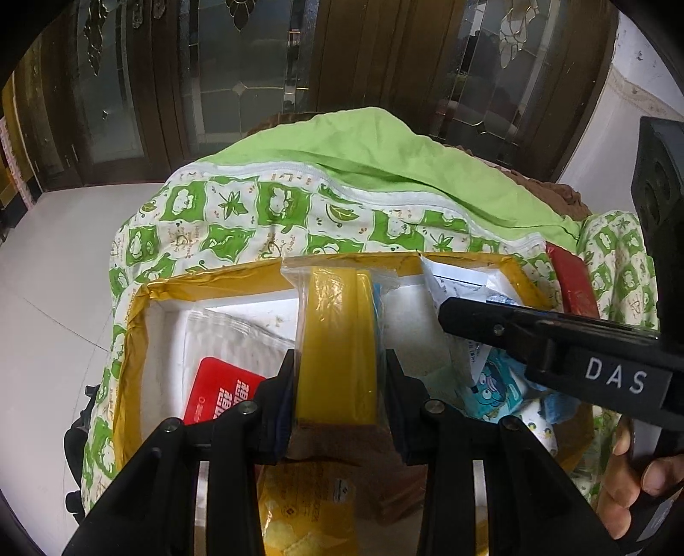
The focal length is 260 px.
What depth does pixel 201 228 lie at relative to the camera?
0.195m

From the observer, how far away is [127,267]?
191 mm

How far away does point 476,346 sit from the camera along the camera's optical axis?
0.126 metres

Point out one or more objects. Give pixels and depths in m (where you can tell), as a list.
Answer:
- yellow pack (308, 513): 0.088 m
- clear zip bag (337, 342)
- green patterned quilt (264, 214): 0.198 m
- red card (218, 393): 0.103 m

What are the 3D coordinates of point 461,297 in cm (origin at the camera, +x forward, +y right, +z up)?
(14.8, 7.3, -0.6)

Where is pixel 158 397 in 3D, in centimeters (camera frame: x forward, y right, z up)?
(11.8, -10.8, -6.5)

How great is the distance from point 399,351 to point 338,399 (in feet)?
0.289

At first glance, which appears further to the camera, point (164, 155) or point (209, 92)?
point (164, 155)

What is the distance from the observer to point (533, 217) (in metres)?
0.267

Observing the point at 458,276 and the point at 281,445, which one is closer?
the point at 281,445

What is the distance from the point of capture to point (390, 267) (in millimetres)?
174

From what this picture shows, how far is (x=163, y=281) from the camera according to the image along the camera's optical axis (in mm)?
131

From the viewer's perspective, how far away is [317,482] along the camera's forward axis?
0.098m

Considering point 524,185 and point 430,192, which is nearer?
point 430,192

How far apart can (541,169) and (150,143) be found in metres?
1.664

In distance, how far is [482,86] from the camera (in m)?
0.571

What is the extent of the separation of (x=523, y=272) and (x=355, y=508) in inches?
8.74

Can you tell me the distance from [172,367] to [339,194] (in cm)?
18.1
